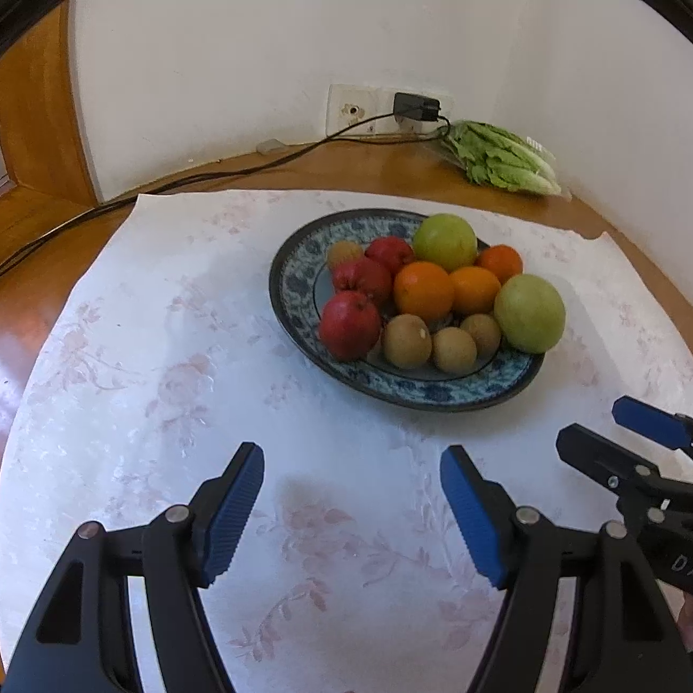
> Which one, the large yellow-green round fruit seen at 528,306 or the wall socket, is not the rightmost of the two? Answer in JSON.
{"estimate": "the wall socket"}
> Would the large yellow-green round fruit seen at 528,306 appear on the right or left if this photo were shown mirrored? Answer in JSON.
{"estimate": "left"}
